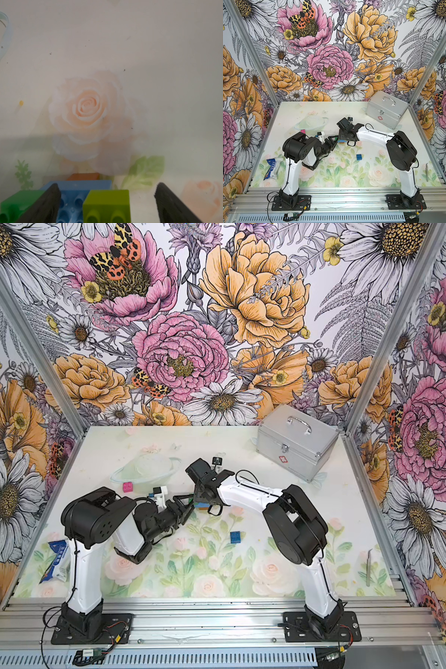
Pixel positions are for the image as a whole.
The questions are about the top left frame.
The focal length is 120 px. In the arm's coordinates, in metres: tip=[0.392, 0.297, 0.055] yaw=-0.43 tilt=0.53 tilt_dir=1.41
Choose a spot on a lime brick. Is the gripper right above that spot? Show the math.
Lime brick: pixel (106, 204)
Going straight down, the gripper lands at: (108, 187)
Error right in the picture ≈ 0.001 m
Error up in the picture ≈ -0.002 m
Picture right, in the arm's axes = (cos(yaw), sin(yaw)) = (cos(-0.43), sin(-0.43)) = (0.909, -0.417)
Picture up, in the arm's axes = (-sin(yaw), cos(yaw)) = (0.417, 0.909)
Move = error right × picture right + error up × picture up = 0.001 × (0.909, -0.417) + (-0.002) × (0.417, 0.909) = (0.000, -0.002) m
Goal = tip + move = (0.392, 0.297) + (0.000, -0.002) = (0.392, 0.295) m
Distance to move = √(0.000² + (-0.002)²) = 0.002 m
Lined up (within 0.02 m)? 0.002 < 0.02, so yes
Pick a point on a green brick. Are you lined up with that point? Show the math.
Green brick: pixel (17, 203)
Going straight down, the gripper lands at: (108, 187)
Error right in the picture ≈ -0.066 m
Error up in the picture ≈ -0.009 m
Picture right, in the arm's axes = (cos(yaw), sin(yaw)) = (cos(-0.43), sin(-0.43)) = (0.909, -0.417)
Picture up, in the arm's axes = (-sin(yaw), cos(yaw)) = (0.417, 0.909)
Move = error right × picture right + error up × picture up = -0.066 × (0.909, -0.417) + (-0.009) × (0.417, 0.909) = (-0.064, 0.019) m
Goal = tip + move = (0.392, 0.297) + (-0.064, 0.019) = (0.328, 0.316) m
Distance to move = √((-0.064)² + 0.019²) = 0.067 m
Lined up (within 0.02 m)? 0.067 ≥ 0.02, so no
